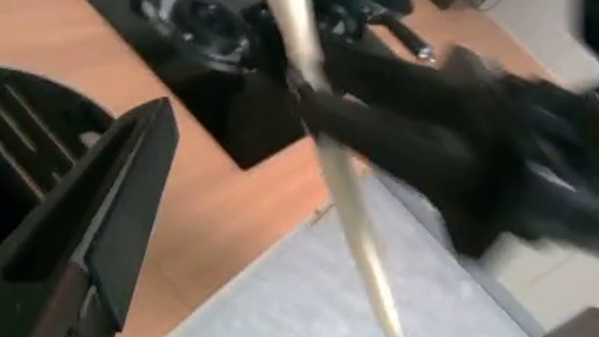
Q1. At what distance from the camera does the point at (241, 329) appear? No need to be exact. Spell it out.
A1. One hundred fifty-six centimetres.

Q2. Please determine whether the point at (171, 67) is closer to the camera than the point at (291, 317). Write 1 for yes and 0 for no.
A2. 1

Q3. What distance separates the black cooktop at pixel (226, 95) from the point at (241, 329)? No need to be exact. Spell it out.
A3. Ninety-three centimetres.

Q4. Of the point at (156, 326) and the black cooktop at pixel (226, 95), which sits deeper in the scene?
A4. The black cooktop at pixel (226, 95).

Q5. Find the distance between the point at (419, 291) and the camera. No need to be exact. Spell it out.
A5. Two hundred thirteen centimetres.

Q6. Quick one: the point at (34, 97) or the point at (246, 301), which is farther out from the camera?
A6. The point at (246, 301).

